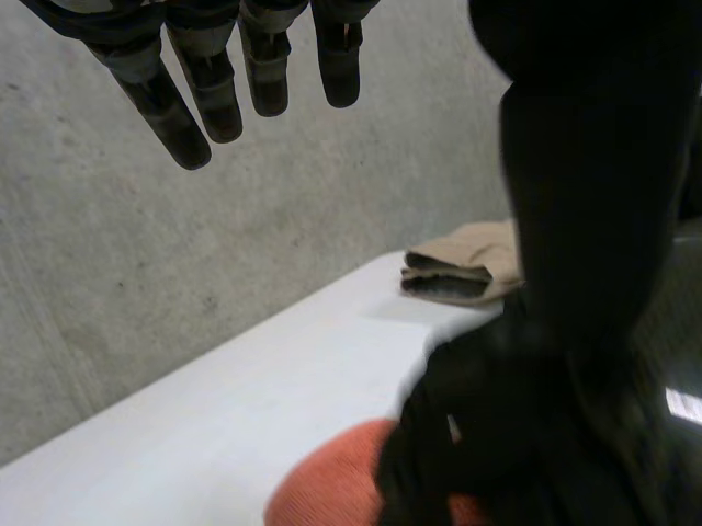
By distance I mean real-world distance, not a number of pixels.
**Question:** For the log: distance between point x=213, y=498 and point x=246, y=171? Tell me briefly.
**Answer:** It comes to 52.4 centimeters.

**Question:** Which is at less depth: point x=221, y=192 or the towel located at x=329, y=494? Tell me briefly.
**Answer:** I'd say the towel located at x=329, y=494.

